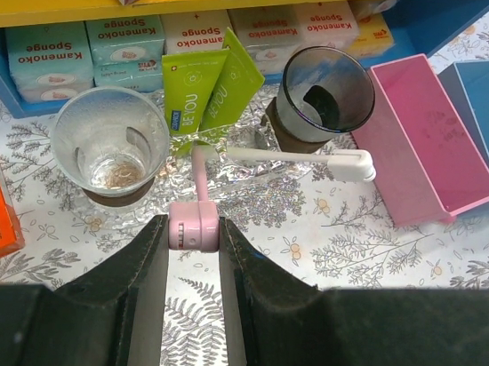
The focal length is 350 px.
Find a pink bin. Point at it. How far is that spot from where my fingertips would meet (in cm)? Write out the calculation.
Where the fingertips would meet: at (194, 225), depth: about 14.9 cm
Pink bin: at (440, 149), depth: about 38.6 cm
Ahead = object depth - fingertip depth = 38.6 - 14.9 = 23.7 cm
Right of the fingertips: about 27.4 cm
Down from the fingertips: about -5.6 cm
Distance = sqrt(ahead^2 + right^2 + down^2) = sqrt(23.7^2 + 27.4^2 + (-5.6)^2) = 36.7 cm
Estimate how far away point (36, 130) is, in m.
0.356
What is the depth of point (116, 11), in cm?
24.9
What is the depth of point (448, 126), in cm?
37.0
